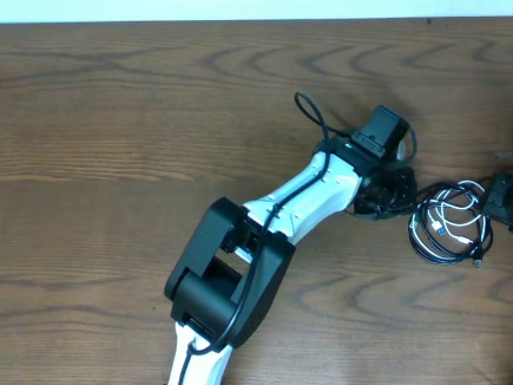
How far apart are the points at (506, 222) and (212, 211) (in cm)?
45.6
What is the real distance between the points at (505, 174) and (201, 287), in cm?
47.4
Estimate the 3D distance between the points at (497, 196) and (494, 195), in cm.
0.4
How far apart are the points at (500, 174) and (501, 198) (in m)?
0.04
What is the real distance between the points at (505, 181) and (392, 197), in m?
0.16
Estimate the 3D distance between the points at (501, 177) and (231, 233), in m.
0.42
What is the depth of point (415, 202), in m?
0.80
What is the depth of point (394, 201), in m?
0.81
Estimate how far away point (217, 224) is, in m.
0.51
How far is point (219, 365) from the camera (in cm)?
61.8
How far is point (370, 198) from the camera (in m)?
0.78
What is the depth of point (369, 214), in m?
0.83
